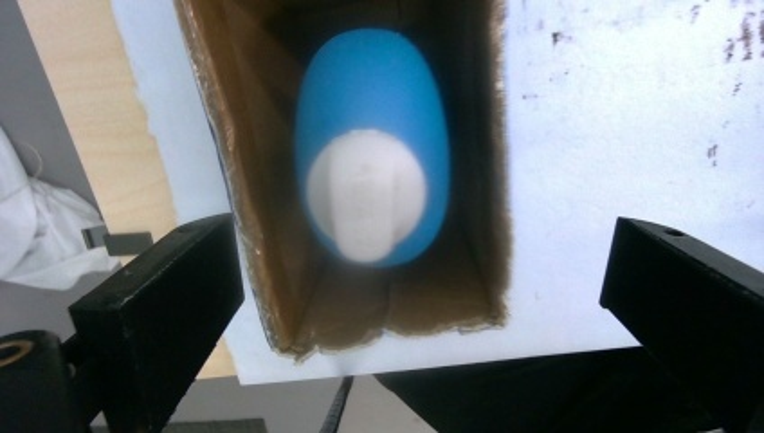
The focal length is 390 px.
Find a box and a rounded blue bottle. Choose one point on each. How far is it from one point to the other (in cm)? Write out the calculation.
Box: pixel (330, 302), depth ≈ 18.2 cm
Rounded blue bottle: pixel (381, 105), depth ≈ 11.7 cm
Difference in the image plane ≈ 7.6 cm
Depth difference = 18.2 - 11.7 = 6.5 cm
Distance = √(difference in the image plane² + depth difference²) = √(7.6² + 6.5²) = 10.0 cm
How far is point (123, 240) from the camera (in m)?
0.349
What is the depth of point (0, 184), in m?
0.968
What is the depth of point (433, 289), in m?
0.168
